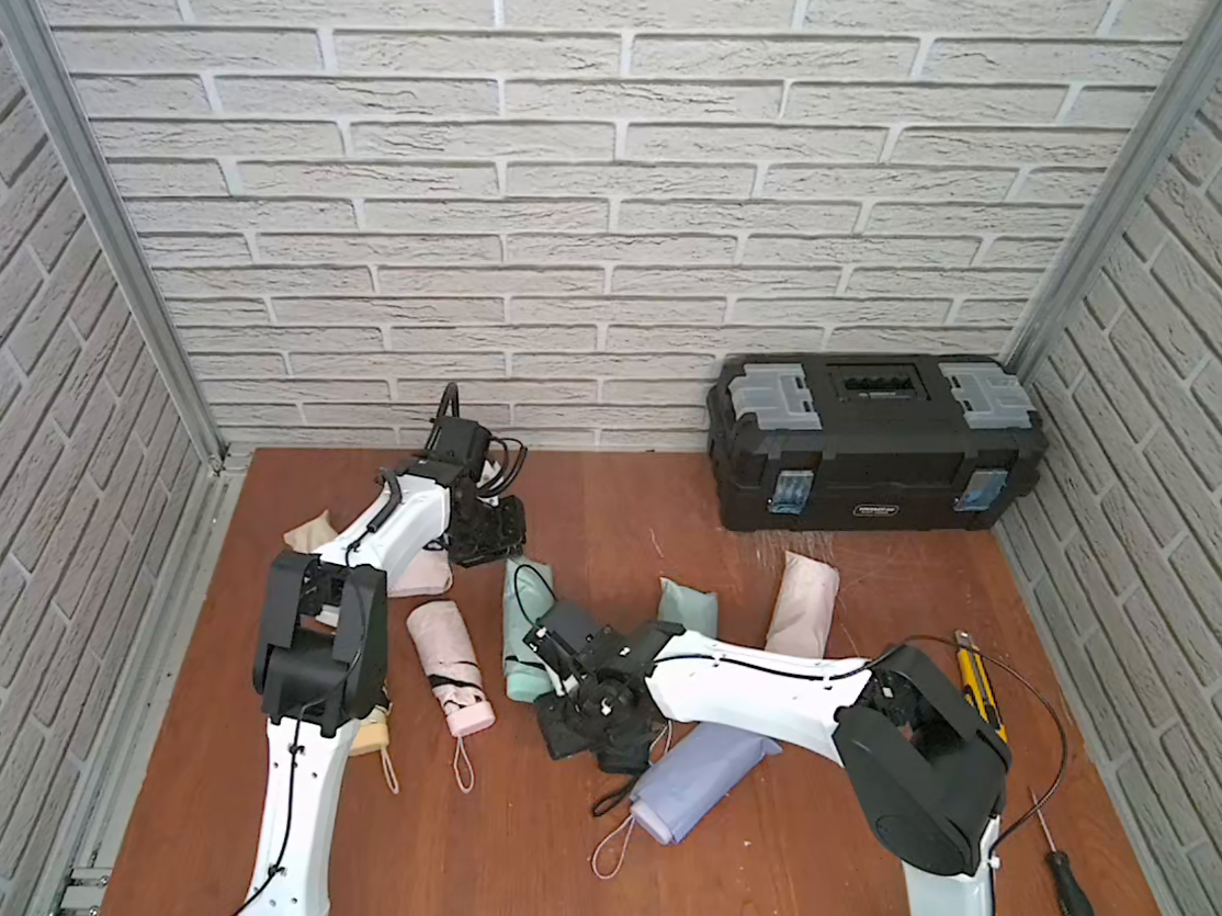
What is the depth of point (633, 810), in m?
0.869
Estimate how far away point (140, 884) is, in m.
0.835
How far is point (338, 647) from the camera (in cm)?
63.9
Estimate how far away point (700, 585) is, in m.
1.077
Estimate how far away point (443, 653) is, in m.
0.968
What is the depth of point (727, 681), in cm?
60.0
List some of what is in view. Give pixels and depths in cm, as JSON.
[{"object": "black folded umbrella", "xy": [608, 804], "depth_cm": 88.4}, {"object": "lilac sleeved umbrella", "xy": [703, 767], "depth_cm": 88.9}]
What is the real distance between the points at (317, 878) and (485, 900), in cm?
22.4
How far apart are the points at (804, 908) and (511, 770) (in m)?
0.342
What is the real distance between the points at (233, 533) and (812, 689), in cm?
87.0
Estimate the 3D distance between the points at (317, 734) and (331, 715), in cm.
2.1
